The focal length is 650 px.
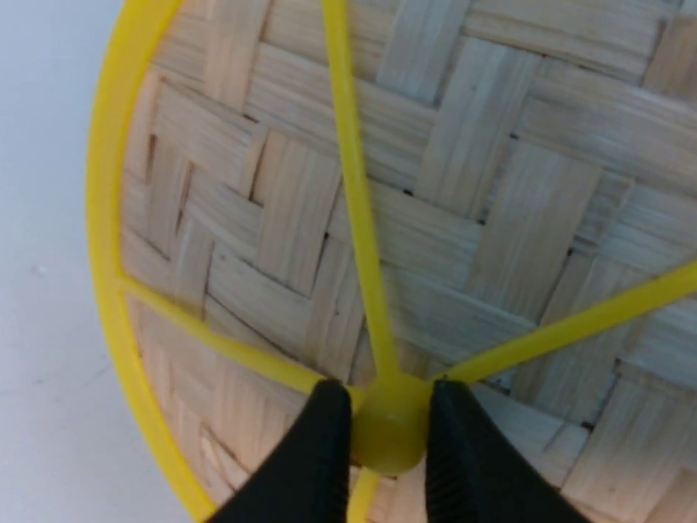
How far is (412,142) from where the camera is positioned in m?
0.116

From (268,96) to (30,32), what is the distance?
0.152 metres

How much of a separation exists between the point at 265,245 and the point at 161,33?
0.050 m

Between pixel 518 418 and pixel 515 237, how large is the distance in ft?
0.101

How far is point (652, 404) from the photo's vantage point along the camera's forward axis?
0.105 m

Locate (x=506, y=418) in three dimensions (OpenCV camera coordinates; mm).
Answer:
(27, 27, 112)

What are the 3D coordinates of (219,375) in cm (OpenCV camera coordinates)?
(-2.8, 2.5, 14.4)

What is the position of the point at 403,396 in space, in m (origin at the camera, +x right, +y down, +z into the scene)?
(0.009, 0.023, 0.110)

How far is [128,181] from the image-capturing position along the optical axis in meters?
0.154

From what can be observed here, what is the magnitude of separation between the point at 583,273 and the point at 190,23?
3.63 inches

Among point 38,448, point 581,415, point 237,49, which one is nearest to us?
point 581,415

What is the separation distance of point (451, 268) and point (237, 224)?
0.048m

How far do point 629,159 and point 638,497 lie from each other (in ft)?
0.184

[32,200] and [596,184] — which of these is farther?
[32,200]

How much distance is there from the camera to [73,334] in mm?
221

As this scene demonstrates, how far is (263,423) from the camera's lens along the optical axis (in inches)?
5.43

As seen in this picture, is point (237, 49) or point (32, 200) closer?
point (237, 49)

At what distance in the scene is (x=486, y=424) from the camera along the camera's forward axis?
9.7 centimetres

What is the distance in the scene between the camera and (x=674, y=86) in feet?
0.296

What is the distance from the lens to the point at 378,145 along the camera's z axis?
0.119 m

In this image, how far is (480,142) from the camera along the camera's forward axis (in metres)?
0.111

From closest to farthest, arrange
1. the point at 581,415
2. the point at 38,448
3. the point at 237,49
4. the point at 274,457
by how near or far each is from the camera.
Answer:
the point at 274,457
the point at 581,415
the point at 237,49
the point at 38,448
